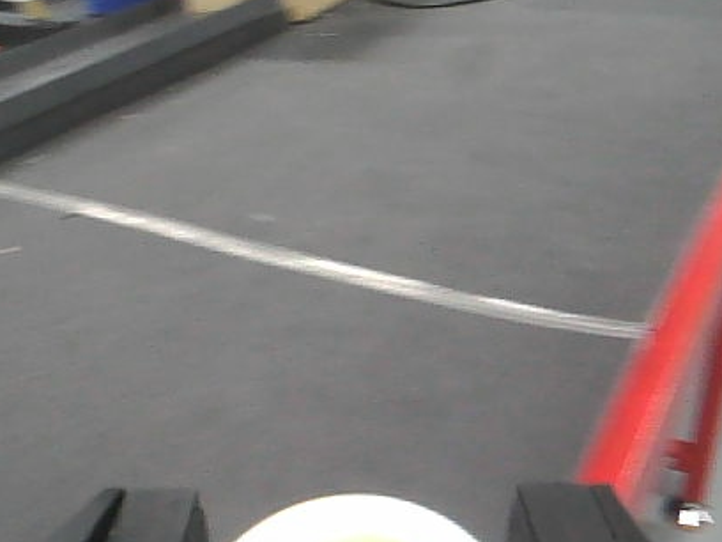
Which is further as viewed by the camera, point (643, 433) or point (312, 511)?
point (643, 433)

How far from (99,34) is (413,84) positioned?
2.359ft

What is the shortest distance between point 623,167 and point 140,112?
0.726m

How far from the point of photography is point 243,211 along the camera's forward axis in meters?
1.001

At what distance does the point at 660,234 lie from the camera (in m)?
0.877

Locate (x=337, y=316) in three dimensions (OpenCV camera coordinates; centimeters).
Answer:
(-2.1, 4.1, 79.6)

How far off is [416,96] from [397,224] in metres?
0.414

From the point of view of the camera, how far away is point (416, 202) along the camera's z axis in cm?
98.9

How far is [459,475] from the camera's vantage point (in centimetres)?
60.6

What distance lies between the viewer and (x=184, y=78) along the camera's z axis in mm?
1476

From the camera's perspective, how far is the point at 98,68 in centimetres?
131.7

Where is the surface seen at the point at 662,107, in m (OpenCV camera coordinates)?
(0.403, -0.219, 1.176)

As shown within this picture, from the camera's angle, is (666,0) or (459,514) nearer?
(459,514)

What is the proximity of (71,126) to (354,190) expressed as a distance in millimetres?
513

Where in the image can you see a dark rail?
(11,92)

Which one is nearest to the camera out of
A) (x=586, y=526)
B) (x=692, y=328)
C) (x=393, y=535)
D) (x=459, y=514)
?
(x=586, y=526)

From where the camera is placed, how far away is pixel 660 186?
3.180ft

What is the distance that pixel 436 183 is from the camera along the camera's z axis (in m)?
1.029
